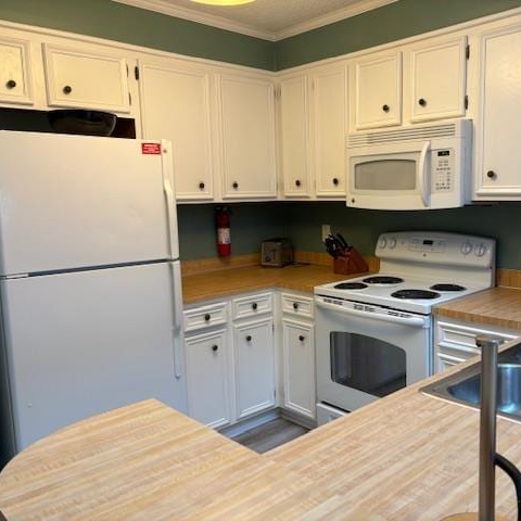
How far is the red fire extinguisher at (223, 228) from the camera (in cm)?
351.4
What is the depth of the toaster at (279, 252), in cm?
370.3
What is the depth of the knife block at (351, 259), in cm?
328.3
